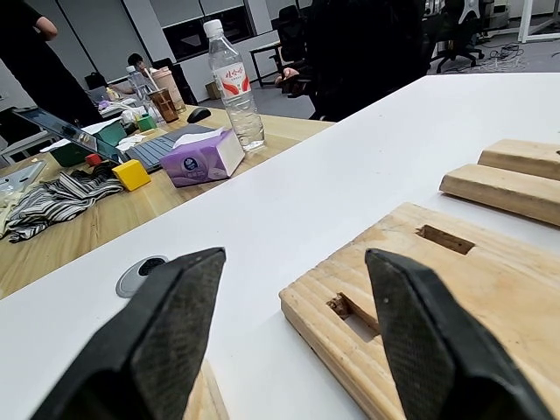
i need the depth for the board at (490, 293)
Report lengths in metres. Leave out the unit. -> 0.150
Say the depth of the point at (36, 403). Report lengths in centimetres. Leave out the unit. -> 19.6
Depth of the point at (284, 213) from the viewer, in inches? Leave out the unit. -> 12.2
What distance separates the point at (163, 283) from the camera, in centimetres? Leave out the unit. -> 6.7
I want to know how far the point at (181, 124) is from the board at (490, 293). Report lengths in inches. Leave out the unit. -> 40.8
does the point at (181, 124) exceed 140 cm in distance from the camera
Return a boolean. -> false
